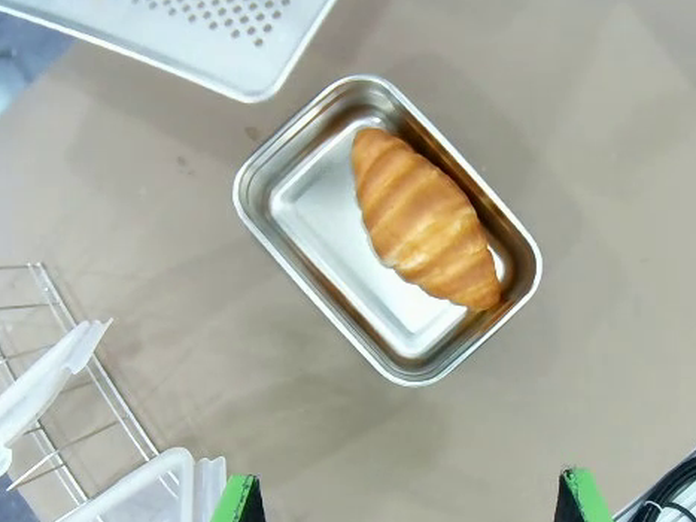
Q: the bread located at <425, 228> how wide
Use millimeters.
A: 66
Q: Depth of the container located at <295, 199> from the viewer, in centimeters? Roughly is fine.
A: 38
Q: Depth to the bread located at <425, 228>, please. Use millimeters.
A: 335
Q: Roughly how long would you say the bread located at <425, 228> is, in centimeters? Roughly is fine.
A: 13
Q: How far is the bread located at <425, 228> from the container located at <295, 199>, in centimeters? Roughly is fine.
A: 10
